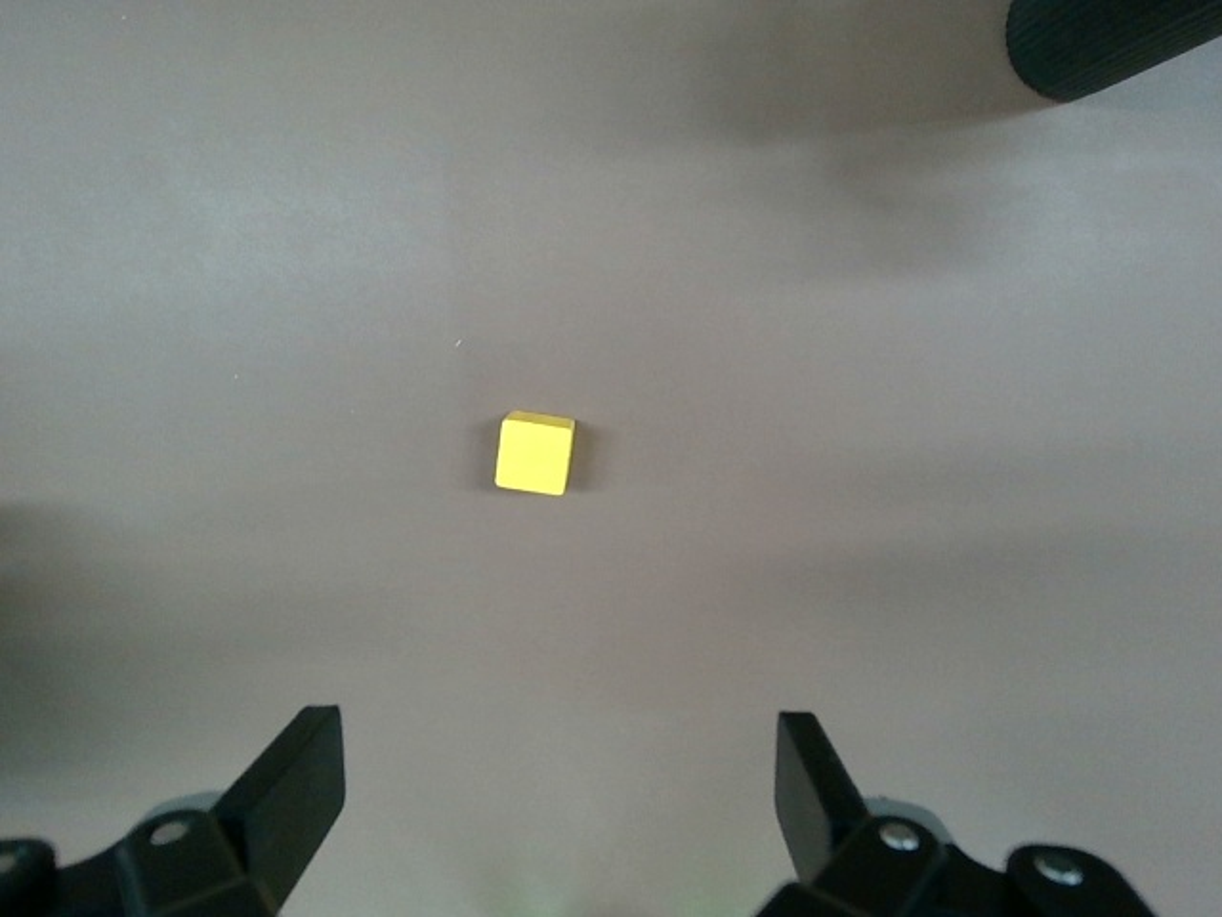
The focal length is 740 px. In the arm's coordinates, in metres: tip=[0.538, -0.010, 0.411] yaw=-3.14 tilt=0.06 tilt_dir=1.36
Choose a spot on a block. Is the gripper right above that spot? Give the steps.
Block: pixel (537, 440)
Going straight down, the gripper lands at: (602, 447)
Offset right in the image ≈ -0.046 m
Offset up in the image ≈ 0.012 m
Image right, in the arm's axes = (cos(yaw), sin(yaw)) = (cos(-3.14), sin(-3.14)) = (-1.000, -0.002)
Image up, in the arm's axes = (-sin(yaw), cos(yaw)) = (0.002, -1.000)
Move = offset right × image right + offset up × image up = -0.046 × (-1.000, -0.002) + 0.012 × (0.002, -1.000) = (0.046, -0.012) m
Goal = tip + move = (0.538, -0.010) + (0.046, -0.012) = (0.584, -0.022) m
Length of the move = √(0.046² + (-0.012)²) = 0.048 m
Lined up (within 0.02 m)? 0.048 ≥ 0.02, so no
